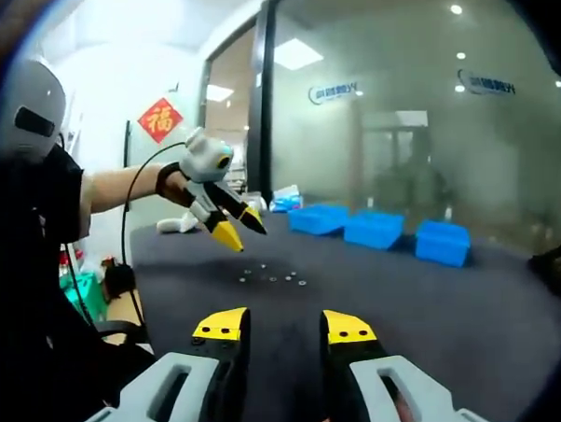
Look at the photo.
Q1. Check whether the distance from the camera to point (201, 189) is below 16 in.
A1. yes

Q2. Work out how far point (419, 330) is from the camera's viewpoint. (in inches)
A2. 5.4 in

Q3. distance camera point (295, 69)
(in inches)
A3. 32.2 in

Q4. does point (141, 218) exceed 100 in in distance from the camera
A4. no

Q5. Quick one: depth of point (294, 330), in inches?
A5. 6.7 in

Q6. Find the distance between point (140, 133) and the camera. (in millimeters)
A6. 1317 mm

